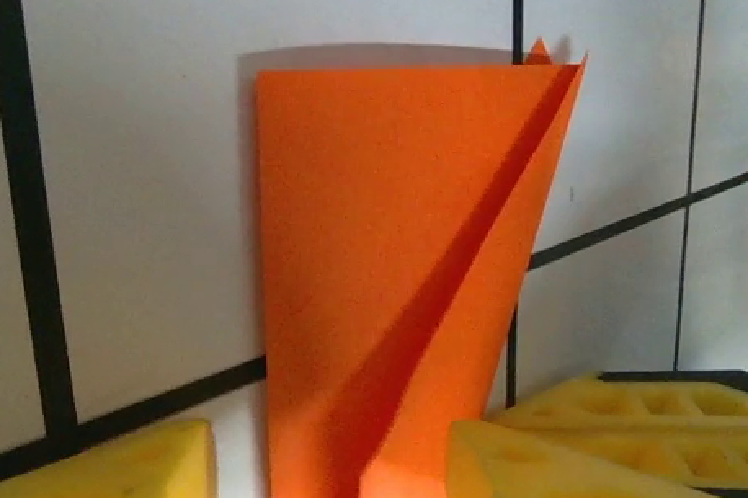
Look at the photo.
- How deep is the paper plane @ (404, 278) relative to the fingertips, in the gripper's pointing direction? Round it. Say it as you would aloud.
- three centimetres
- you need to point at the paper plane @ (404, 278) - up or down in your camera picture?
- up
